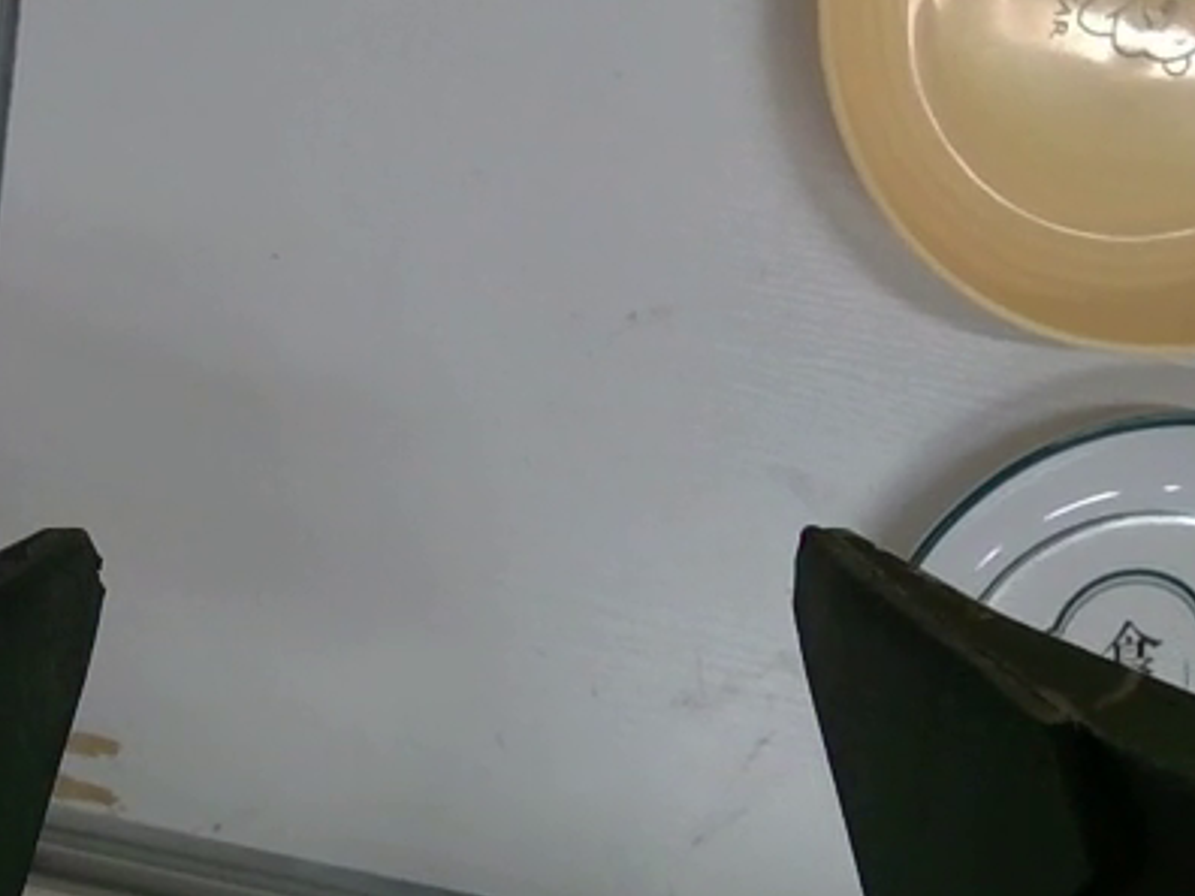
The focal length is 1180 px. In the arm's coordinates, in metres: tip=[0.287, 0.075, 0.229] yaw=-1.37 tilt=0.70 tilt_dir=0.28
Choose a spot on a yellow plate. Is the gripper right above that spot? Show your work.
Yellow plate: at (1133, 7)
Where the gripper would land: (511, 339)
Offset right in the image ≈ 0.175 m
Offset up in the image ≈ 0.094 m
Image right, in the arm's axes = (cos(yaw), sin(yaw)) = (cos(-1.37), sin(-1.37)) = (0.199, -0.980)
Image up, in the arm's axes = (-sin(yaw), cos(yaw)) = (0.980, 0.199)
Move = offset right × image right + offset up × image up = 0.175 × (0.199, -0.980) + 0.094 × (0.980, 0.199) = (0.127, -0.153) m
Target = tip + move = (0.287, 0.075) + (0.127, -0.153) = (0.414, -0.078) m
Distance to move = √(0.127² + (-0.153)²) = 0.199 m
Lined up (within 0.02 m)? 0.199 ≥ 0.02, so no
